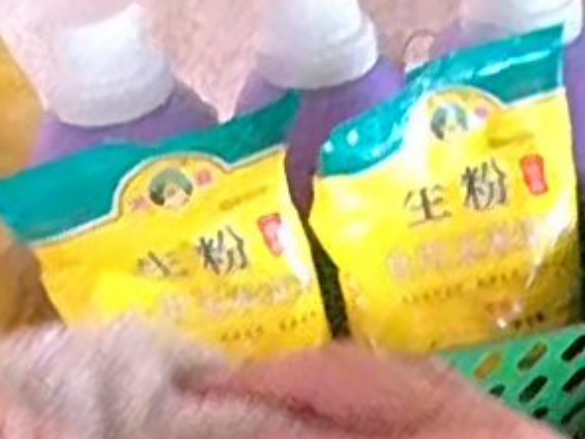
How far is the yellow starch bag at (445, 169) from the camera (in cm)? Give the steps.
Edges: (450, 52), (447, 349)
True size ~ 13.5 cm
Size in pixels = sqrt((450 - 447)**2 + (349 - 52)**2) = 297 px
Focal length ~ 1210 px
Distance from the camera = focal length * true size / size in pixels = 1210 * 13.5 / 297 = 55.0 cm
